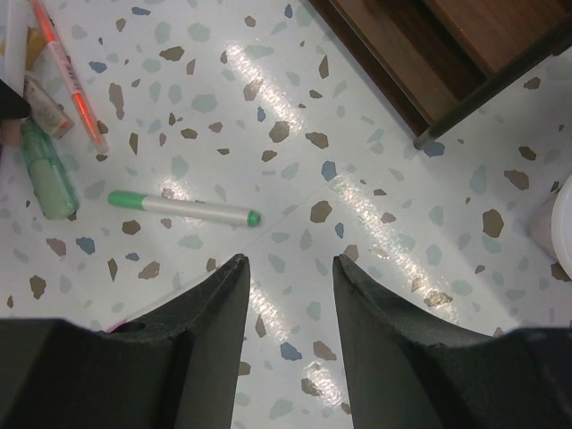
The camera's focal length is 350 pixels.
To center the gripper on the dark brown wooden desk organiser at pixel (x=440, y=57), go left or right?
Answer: Right
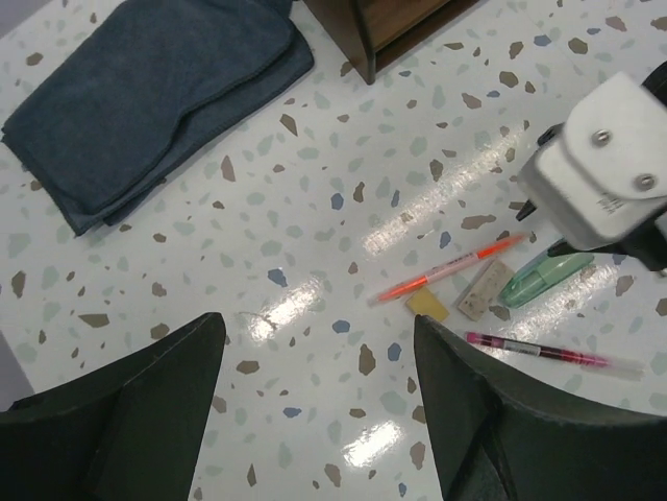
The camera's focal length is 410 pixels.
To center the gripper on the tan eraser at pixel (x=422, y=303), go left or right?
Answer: Right
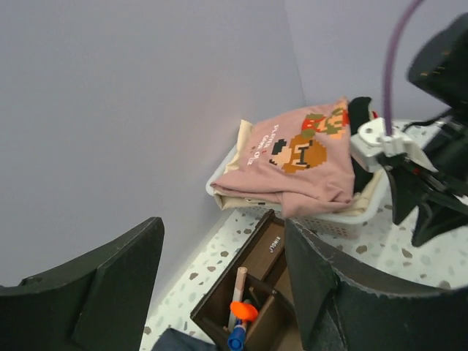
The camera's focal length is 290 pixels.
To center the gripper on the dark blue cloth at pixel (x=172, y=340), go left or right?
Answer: Left
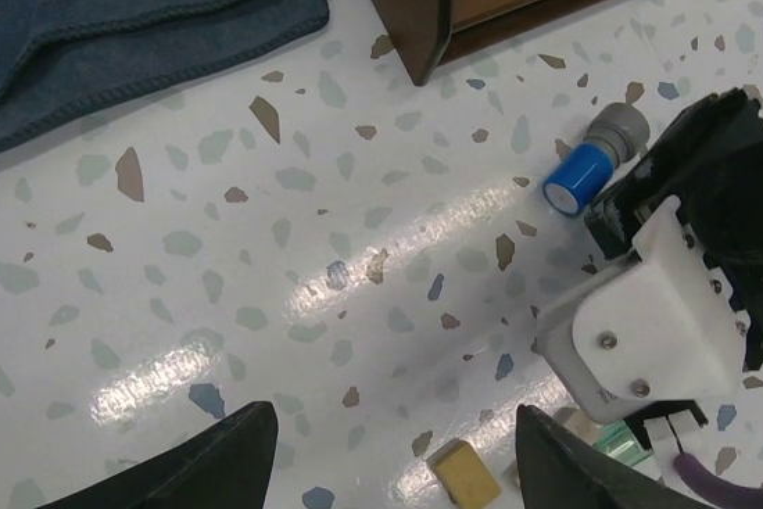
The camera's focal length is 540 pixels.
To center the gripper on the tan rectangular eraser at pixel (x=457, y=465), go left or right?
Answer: Right
